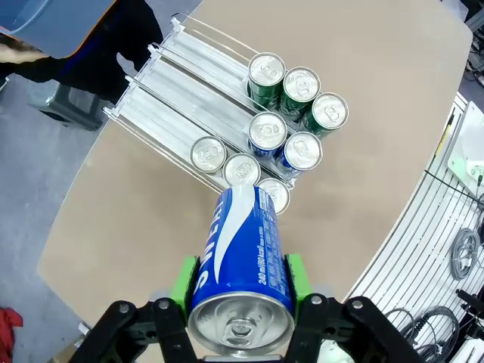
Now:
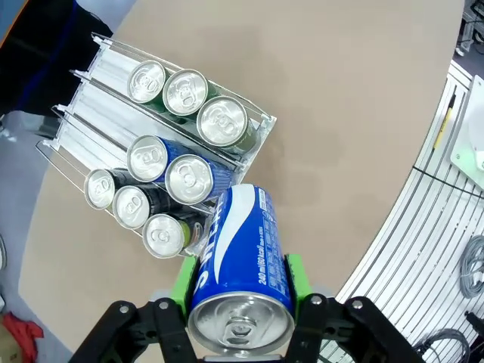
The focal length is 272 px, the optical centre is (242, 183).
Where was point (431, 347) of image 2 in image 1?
[428, 322]
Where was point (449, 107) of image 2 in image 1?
[448, 124]
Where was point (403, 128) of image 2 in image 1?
[422, 135]
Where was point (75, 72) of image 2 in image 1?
[149, 47]
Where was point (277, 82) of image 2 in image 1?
[336, 88]
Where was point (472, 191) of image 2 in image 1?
[462, 191]
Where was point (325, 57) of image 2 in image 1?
[372, 74]
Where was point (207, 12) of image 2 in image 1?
[280, 19]
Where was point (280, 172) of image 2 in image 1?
[337, 158]
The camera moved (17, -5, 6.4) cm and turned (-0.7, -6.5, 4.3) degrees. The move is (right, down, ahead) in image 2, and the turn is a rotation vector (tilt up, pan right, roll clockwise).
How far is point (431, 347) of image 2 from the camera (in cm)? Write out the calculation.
In image 1: (428, 322)
Lens distortion: too large to triangulate
Depth ~ 46.8 cm
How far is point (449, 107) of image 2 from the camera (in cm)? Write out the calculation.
In image 1: (448, 124)
Lens distortion: too large to triangulate
Depth ~ 47.0 cm
